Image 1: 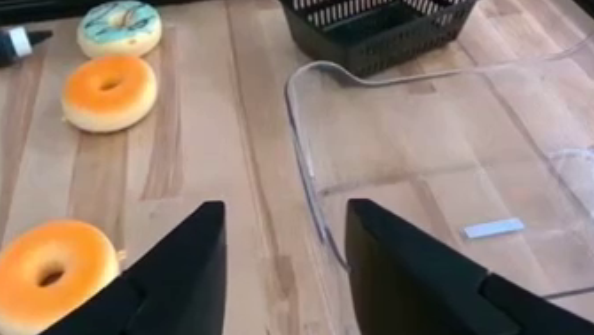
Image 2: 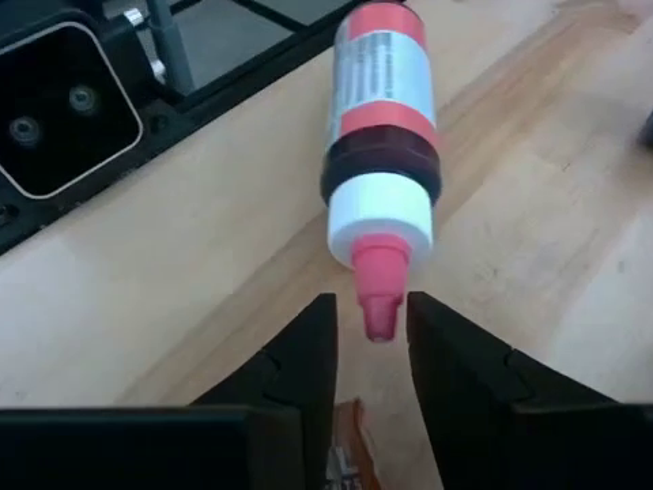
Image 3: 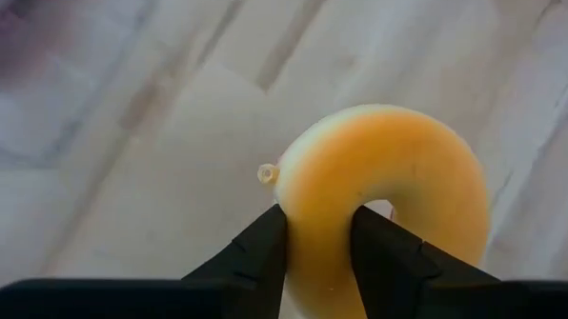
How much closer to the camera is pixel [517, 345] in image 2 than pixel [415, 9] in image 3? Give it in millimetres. 83 mm
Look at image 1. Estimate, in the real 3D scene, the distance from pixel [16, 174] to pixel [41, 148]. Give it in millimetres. 32 mm
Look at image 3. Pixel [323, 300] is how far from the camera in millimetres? 94 mm
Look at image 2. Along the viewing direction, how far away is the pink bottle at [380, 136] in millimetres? 108 mm
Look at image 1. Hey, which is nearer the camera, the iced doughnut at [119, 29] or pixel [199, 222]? pixel [199, 222]
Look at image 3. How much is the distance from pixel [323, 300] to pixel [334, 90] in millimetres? 131 mm
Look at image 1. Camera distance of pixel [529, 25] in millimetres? 570 mm
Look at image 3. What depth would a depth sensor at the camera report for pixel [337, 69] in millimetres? 192 mm
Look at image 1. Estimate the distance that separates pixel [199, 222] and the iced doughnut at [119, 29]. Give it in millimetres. 485 mm
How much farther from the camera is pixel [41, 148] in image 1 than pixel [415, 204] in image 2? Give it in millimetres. 358 mm
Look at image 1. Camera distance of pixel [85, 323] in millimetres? 64 mm
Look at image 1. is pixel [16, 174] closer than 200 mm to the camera nope
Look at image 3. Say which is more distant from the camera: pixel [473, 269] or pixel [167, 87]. pixel [167, 87]
